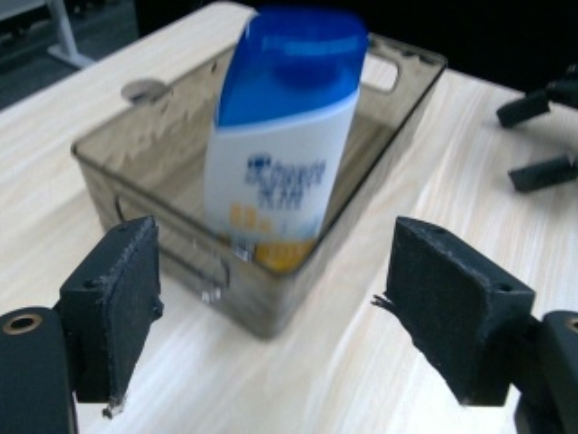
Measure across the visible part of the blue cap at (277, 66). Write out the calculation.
True size ≈ 4.7 cm
Endpoints: (230, 66), (360, 66)
Size in pixels = 360 - 230 = 130 px
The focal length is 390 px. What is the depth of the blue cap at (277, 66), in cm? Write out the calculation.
Distance from the camera = focal length * true size / size in pixels = 390 * 4.7 / 130 = 14.1 cm
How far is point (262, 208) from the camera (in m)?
0.178
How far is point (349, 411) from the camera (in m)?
0.215
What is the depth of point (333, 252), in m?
0.264
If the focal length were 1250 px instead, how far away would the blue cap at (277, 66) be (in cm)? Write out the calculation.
Distance from the camera = focal length * true size / size in pixels = 1250 * 4.7 / 130 = 45.2 cm
